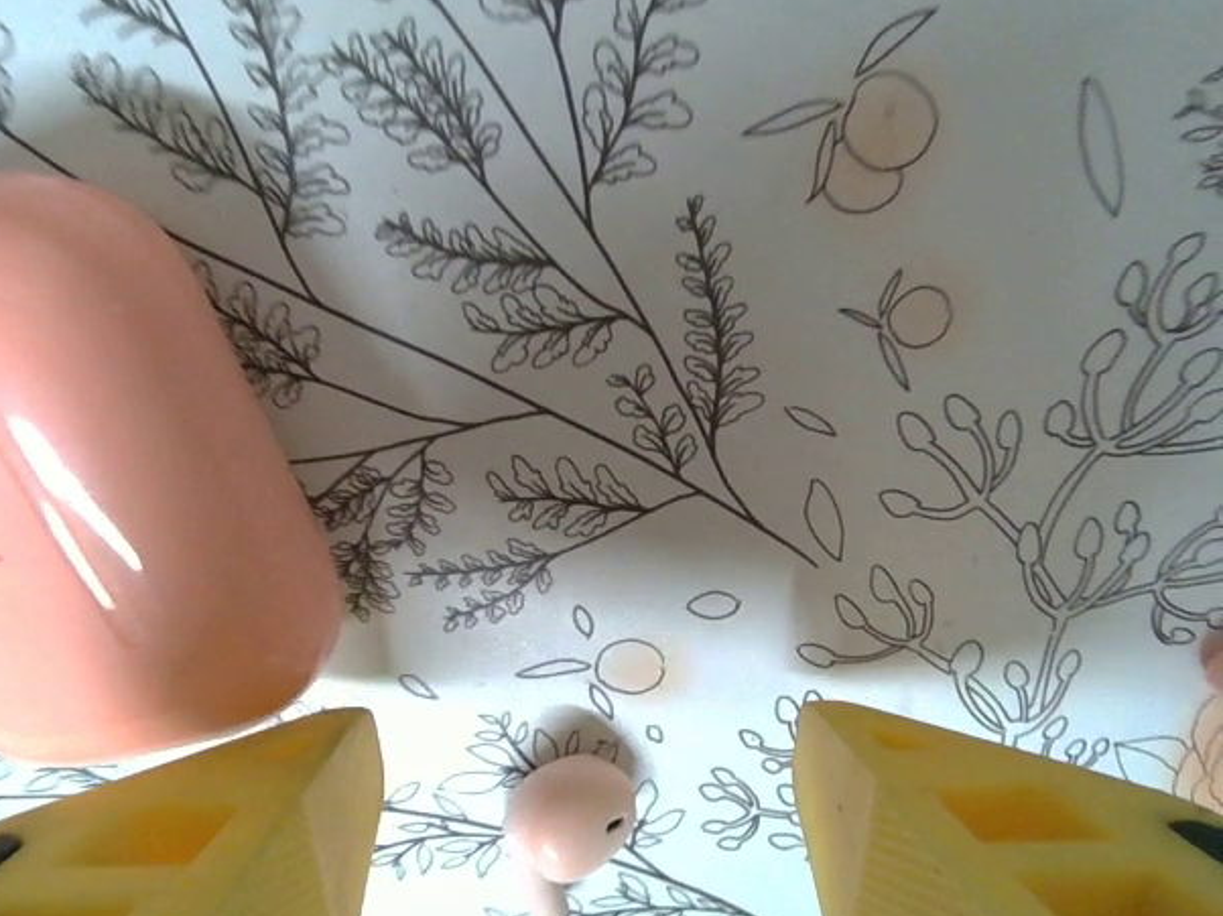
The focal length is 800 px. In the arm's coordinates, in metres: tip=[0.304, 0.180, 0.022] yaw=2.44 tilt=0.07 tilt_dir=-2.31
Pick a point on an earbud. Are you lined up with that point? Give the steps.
Earbud: at (569, 819)
Spot straight below the gripper: (587, 682)
Error right in the picture ≈ -0.002 m
Error up in the picture ≈ -0.015 m
Picture right, in the arm's axes = (cos(yaw), sin(yaw)) = (cos(2.44), sin(2.44)) = (-0.764, 0.645)
Picture up, in the arm's axes = (-sin(yaw), cos(yaw)) = (-0.645, -0.764)
Move = error right × picture right + error up × picture up = -0.002 × (-0.764, 0.645) + (-0.015) × (-0.645, -0.764) = (0.011, 0.010) m
Goal = tip + move = (0.304, 0.180) + (0.011, 0.010) = (0.315, 0.190) m
Length of the move = √(0.011² + 0.010²) = 0.015 m
Lined up (within 0.02 m)? 0.015 < 0.02, so yes
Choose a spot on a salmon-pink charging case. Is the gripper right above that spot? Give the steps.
Salmon-pink charging case: at (133, 596)
Spot straight below the gripper: (587, 682)
Error right in the picture ≈ -0.042 m
Error up in the picture ≈ 0.028 m
Picture right, in the arm's axes = (cos(yaw), sin(yaw)) = (cos(2.44), sin(2.44)) = (-0.764, 0.645)
Picture up, in the arm's axes = (-sin(yaw), cos(yaw)) = (-0.645, -0.764)
Move = error right × picture right + error up × picture up = -0.042 × (-0.764, 0.645) + 0.028 × (-0.645, -0.764) = (0.014, -0.048) m
Goal = tip + move = (0.304, 0.180) + (0.014, -0.048) = (0.318, 0.132) m
Length of the move = √(0.014² + (-0.048)²) = 0.050 m
Lined up (within 0.02 m)? 0.050 ≥ 0.02, so no
